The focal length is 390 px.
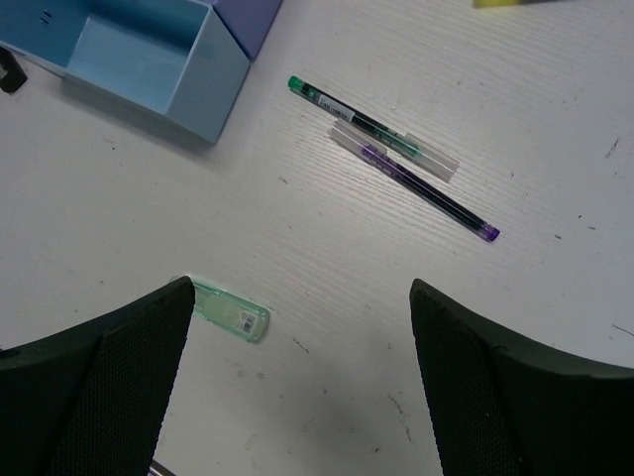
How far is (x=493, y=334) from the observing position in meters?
0.09

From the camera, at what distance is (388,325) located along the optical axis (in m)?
0.28

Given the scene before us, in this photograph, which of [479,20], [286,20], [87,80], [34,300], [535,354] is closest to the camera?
[535,354]

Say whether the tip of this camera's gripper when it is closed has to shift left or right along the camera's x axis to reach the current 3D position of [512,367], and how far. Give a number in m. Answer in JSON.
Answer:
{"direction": "right", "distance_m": 0.043}

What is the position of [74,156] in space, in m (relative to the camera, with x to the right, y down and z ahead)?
(-0.212, -0.077, 0.335)

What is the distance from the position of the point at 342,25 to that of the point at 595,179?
212 mm

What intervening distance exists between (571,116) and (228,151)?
24.9 centimetres

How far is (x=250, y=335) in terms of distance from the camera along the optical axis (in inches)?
11.22

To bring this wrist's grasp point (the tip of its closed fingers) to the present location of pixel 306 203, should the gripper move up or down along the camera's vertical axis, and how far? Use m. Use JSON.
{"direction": "up", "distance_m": 0.047}

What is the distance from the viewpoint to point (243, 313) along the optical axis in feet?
0.94

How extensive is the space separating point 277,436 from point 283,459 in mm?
17

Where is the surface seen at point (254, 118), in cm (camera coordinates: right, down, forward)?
(-5.0, -9.9, 30.5)

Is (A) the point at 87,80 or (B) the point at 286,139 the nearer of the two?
(A) the point at 87,80

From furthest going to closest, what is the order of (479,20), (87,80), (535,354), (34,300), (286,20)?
1. (34,300)
2. (286,20)
3. (479,20)
4. (87,80)
5. (535,354)

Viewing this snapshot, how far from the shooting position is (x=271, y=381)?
29.4 cm

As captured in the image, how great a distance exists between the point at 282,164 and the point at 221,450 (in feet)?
0.75

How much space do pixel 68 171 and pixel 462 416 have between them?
0.36m

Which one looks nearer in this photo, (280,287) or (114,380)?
(114,380)

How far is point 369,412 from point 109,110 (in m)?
0.32

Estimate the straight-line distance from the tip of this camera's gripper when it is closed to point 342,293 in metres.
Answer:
0.14

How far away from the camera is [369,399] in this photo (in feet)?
0.92

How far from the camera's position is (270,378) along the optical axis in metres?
0.29

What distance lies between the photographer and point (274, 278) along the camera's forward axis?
297 mm

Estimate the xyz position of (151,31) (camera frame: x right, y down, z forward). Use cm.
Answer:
(-13.8, -17.6, 31.9)

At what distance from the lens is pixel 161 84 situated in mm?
318

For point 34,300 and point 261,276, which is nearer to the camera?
point 261,276

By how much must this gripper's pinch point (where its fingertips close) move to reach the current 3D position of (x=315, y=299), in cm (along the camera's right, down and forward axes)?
(0.5, 2.5, 14.1)
